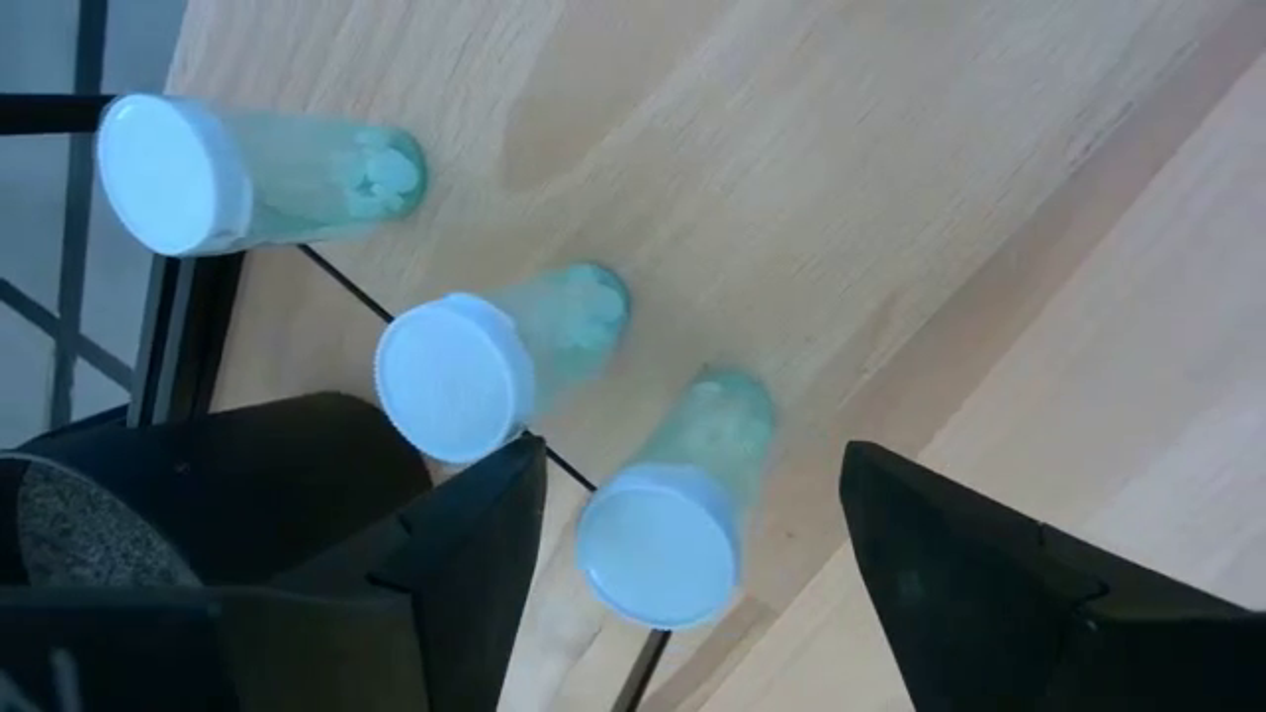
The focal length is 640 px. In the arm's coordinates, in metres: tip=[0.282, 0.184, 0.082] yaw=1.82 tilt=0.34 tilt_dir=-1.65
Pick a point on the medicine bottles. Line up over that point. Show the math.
Medicine bottles: at (663, 519)
Going straight down, the gripper lands at: (697, 473)
Gap right in the image ≈ -0.001 m
Gap up in the image ≈ -0.001 m
Image right, in the arm's axes = (cos(yaw), sin(yaw)) = (cos(1.82), sin(1.82)) = (-0.247, 0.969)
Image up, in the arm's axes = (-sin(yaw), cos(yaw)) = (-0.969, -0.247)
Move = gap right × image right + gap up × image up = -0.001 × (-0.247, 0.969) + (-0.001) × (-0.969, -0.247) = (0.001, -0.001) m
Goal = tip + move = (0.282, 0.184) + (0.001, -0.001) = (0.283, 0.183) m
Length of the move = √(0.001² + (-0.001)²) = 0.001 m
Lined up before the move (within 0.02 m)? 0.001 < 0.02, so yes
